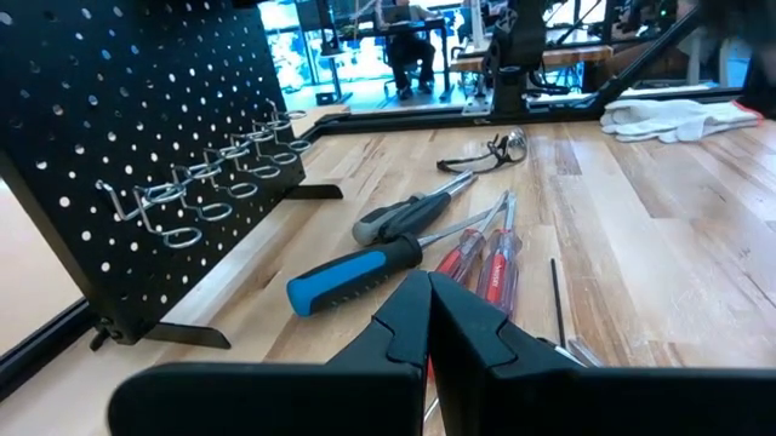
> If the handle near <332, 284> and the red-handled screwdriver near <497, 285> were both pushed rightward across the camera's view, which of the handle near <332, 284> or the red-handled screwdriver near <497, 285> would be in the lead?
The red-handled screwdriver
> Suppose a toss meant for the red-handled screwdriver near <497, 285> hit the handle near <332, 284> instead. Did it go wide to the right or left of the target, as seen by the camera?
Left
